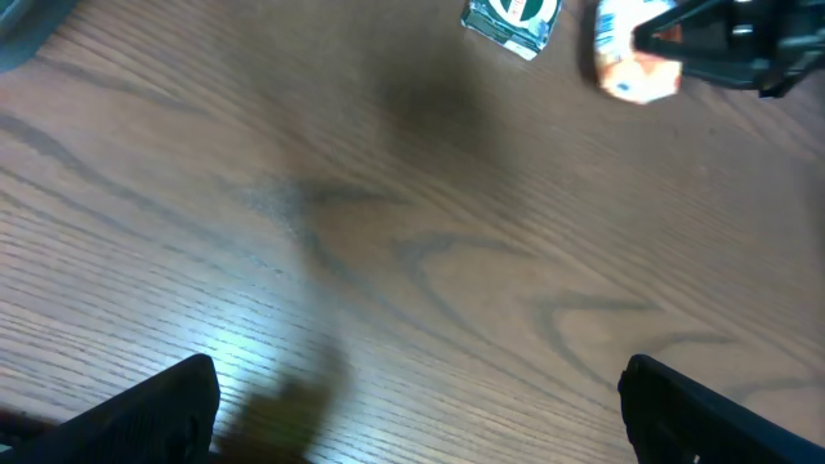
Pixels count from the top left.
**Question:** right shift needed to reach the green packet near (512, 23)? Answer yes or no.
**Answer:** Yes.

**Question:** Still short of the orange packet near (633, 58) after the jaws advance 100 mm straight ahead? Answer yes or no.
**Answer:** Yes.

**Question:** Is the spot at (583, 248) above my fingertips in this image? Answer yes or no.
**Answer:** Yes.

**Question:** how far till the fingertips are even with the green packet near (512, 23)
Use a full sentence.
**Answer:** Ignoring sideways offset, the green packet near (512, 23) is ahead of the fingertips along the tool axis by 255 mm.

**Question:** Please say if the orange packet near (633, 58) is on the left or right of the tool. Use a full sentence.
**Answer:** Compared with the jaws, the orange packet near (633, 58) is off to the right.

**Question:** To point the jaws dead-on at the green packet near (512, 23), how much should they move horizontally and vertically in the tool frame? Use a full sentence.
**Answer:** Aligning the claw with the green packet near (512, 23) in the tool frame takes 68 mm right and 76 mm up.

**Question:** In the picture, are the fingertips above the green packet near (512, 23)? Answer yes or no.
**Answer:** No.

